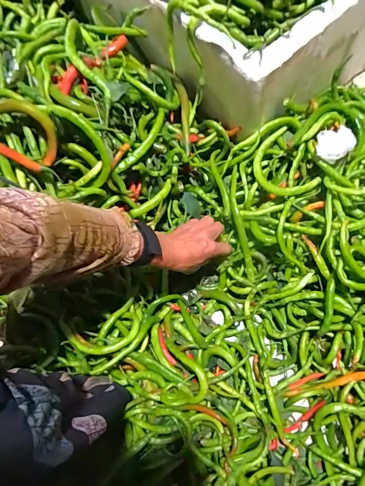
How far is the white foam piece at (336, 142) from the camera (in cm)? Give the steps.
Edge pixels: (316, 154), (353, 133)
Actual size ~ 7.2 cm
Apparent size = sqrt((353 - 316)**2 + (154 - 133)**2) = 43 px
Focal length ~ 320 px
Distance from the camera = focal length * actual size / apparent size = 320 * 7.2 / 43 = 53.6 cm
